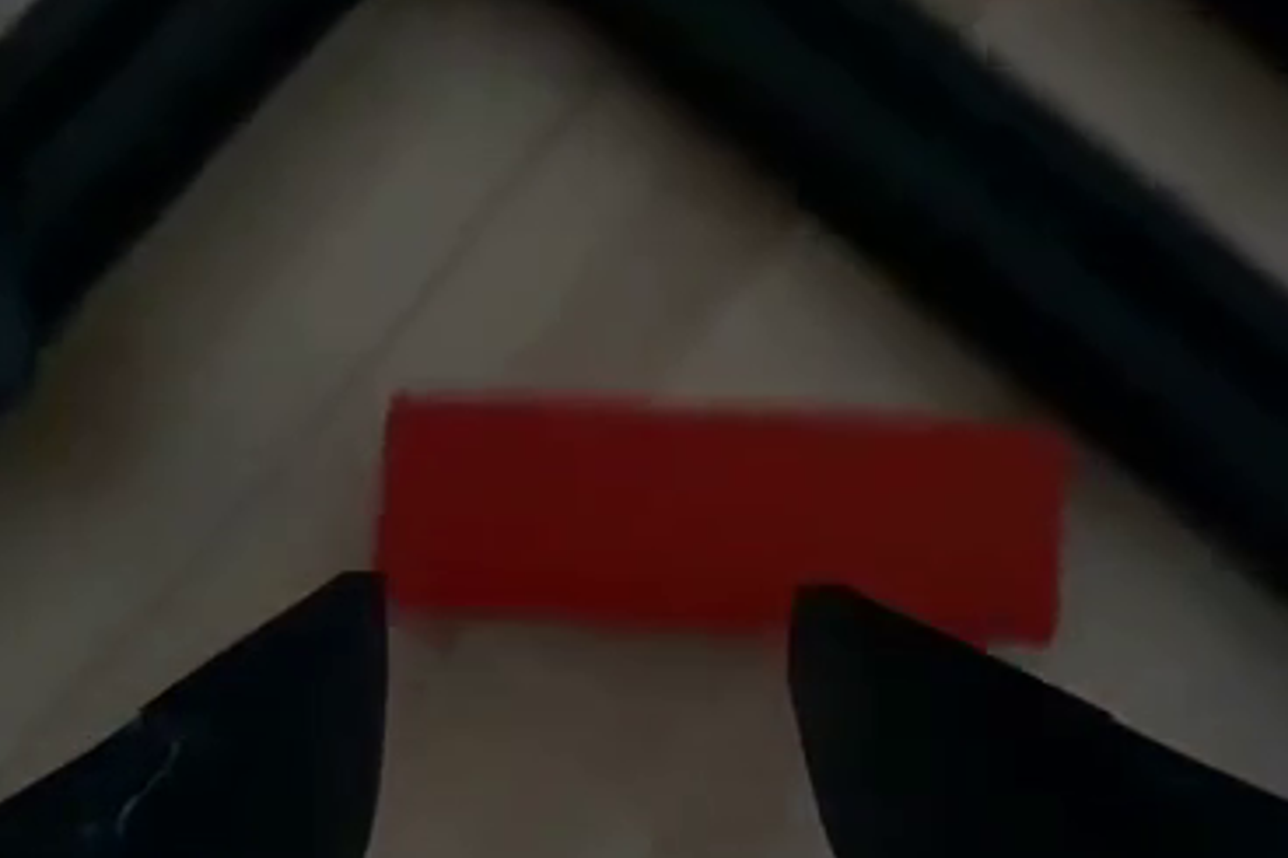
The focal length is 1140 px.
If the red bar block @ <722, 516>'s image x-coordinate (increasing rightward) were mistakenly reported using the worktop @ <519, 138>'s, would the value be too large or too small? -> too small
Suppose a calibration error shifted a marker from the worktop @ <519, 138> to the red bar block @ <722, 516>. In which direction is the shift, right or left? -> right
